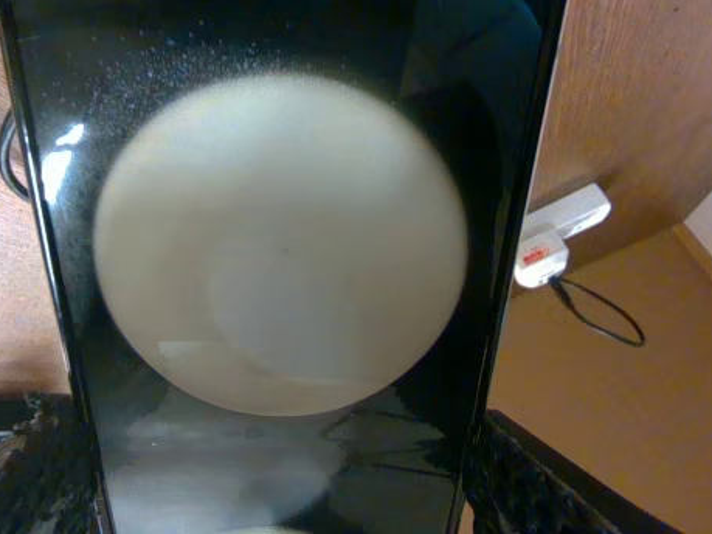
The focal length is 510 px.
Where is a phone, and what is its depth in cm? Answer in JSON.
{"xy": [118, 42], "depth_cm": 6.6}
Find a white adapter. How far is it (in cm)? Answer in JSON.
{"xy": [579, 210], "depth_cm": 47.5}
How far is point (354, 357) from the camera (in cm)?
8.4
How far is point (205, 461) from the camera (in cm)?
9.2
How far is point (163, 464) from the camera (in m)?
0.092
